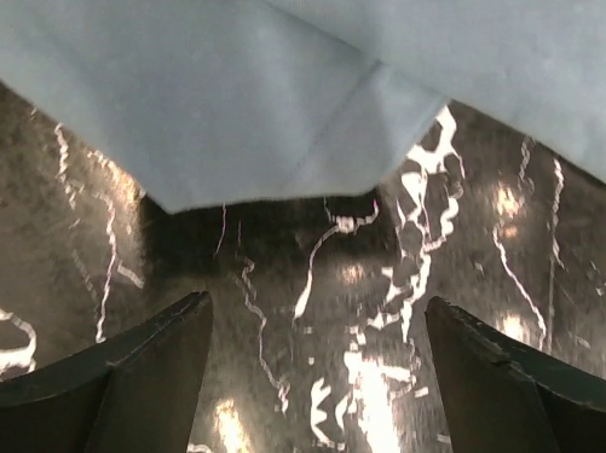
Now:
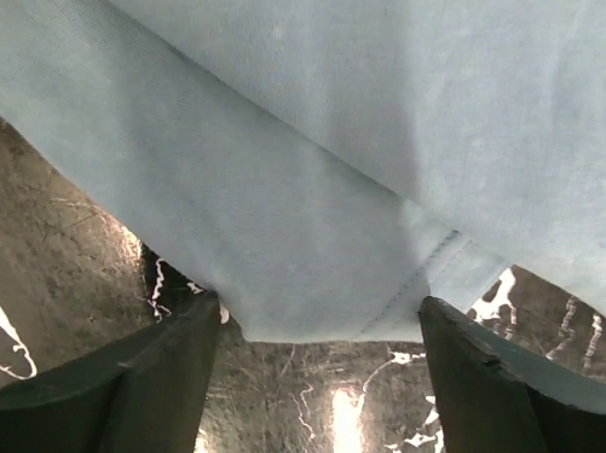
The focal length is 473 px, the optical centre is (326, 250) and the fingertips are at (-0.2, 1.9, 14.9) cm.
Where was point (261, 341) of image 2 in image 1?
[183, 210]
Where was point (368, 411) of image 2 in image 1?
[319, 289]
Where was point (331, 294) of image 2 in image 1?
[246, 143]
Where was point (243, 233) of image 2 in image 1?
[135, 81]
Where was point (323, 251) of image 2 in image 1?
[230, 94]
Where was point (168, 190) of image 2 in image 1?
[41, 36]
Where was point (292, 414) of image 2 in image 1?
[237, 298]
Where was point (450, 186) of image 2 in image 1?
out of view
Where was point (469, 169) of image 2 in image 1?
out of view
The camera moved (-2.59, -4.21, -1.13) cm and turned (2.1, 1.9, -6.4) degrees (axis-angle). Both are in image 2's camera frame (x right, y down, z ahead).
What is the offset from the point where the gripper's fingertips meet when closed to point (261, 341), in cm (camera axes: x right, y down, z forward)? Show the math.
In image 1: (183, 210)
Lens distortion: small
With the camera's turn undone = (183, 210) rotated by (-2.1, -1.9, 6.4) degrees = (171, 210)
Parallax in y = 210 - 341 = -131 px
Pixels from centre = 210 - 250 = -40 px
Depth = (focal length × move down - pixels from centre × move ahead) / parallax = (473 × (-4.21) - (-40) × (-1.13)) / (-131) = (-1991.33 - 45.2) / (-131) = -2036.53 / (-131) = 15.5 cm
Right of the camera = (x - centre x) × depth / focal length = (261 - 326) × 15.5 / 473 = -2.1 cm
Down from the camera = (y - centre y) × depth / focal length = (341 - 250) × 15.5 / 473 = 3.0 cm
From the fingertips = (right, down, depth) - fingertips = (-2.1, 3.0, 15.5) - (-0.2, 1.9, 14.9) = (-1.9, 1.1, 0.6) cm
Is that point where the fingertips would close? maybe
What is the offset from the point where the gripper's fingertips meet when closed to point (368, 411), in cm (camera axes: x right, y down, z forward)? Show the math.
In image 1: (319, 289)
Lens distortion: small
With the camera's turn undone = (319, 289) rotated by (-2.1, -1.9, 6.4) degrees = (298, 305)
Parallax in y = 305 - 411 = -106 px
Pixels from centre = 305 - 250 = 55 px
Depth = (focal length × move down - pixels from centre × move ahead) / parallax = (473 × (-4.21) - 55 × (-1.13)) / (-106) = (-1991.33 - (-62.15)) / (-106) = -1929.18 / (-106) = 18.2 cm
Right of the camera = (x - centre x) × depth / focal length = (368 - 326) × 18.2 / 473 = 1.6 cm
Down from the camera = (y - centre y) × depth / focal length = (411 - 250) × 18.2 / 473 = 6.2 cm
From the fingertips = (right, down, depth) - fingertips = (1.6, 6.2, 18.2) - (-0.2, 1.9, 14.9) = (1.8, 4.3, 3.3) cm
Is that point where the fingertips would close? no
